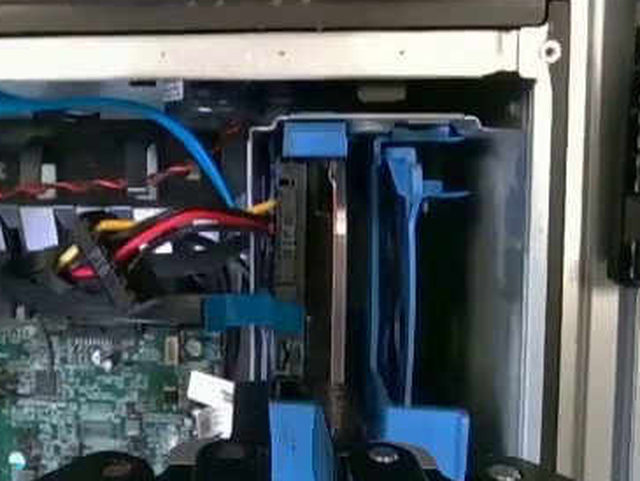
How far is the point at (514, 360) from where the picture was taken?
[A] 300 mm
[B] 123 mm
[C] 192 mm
C

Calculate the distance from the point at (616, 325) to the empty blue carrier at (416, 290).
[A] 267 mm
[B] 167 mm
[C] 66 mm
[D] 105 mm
B

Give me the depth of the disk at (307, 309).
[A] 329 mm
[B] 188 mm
B

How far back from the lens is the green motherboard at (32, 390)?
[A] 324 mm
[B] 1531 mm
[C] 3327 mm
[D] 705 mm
A

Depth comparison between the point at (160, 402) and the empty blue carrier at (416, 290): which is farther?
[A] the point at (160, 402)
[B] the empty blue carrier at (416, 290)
A

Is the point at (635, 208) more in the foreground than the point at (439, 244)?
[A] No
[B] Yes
A

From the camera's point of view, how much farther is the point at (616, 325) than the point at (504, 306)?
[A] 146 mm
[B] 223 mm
A

